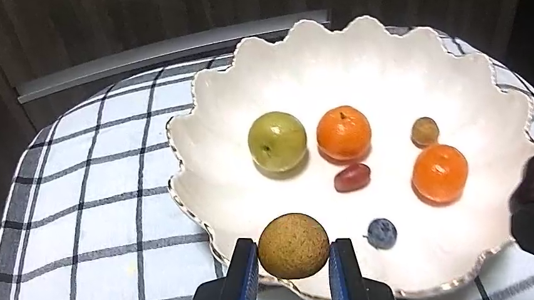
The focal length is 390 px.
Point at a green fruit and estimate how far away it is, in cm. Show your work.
Position in the image: (277, 141)
Edges: (248, 148), (306, 140)
Apparent size = sqrt((306 - 248)^2 + (148 - 140)^2) = 59 px
Actual size: about 4.6 cm
Depth = focal length * actual size / apparent size = 390 * 4.6 / 59 = 30.4 cm
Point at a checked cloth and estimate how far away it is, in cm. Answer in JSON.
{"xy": [78, 228], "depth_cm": 29.5}
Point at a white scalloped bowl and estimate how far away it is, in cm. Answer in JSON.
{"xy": [360, 77], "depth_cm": 37.6}
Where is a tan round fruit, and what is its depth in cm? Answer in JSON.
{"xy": [294, 245], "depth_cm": 11.7}
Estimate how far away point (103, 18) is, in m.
0.537
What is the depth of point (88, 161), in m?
0.349
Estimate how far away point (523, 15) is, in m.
0.650
